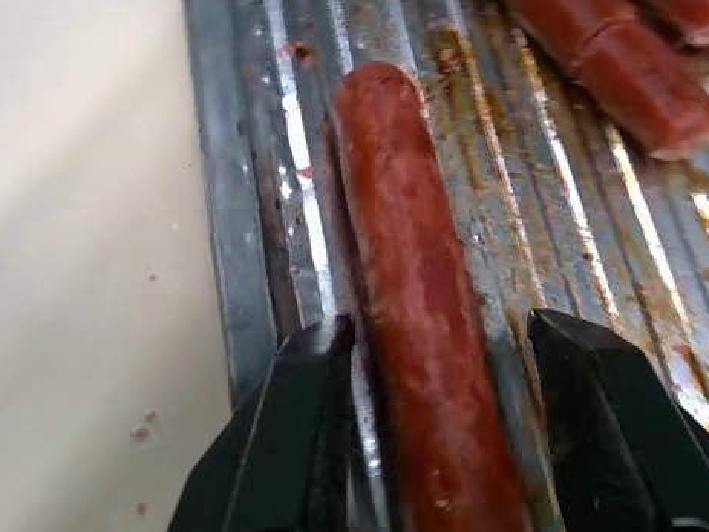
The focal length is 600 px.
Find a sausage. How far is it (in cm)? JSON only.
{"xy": [460, 477], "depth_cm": 8.9}
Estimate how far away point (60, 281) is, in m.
0.111
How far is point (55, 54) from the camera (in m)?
0.127
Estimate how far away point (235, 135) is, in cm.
12.0
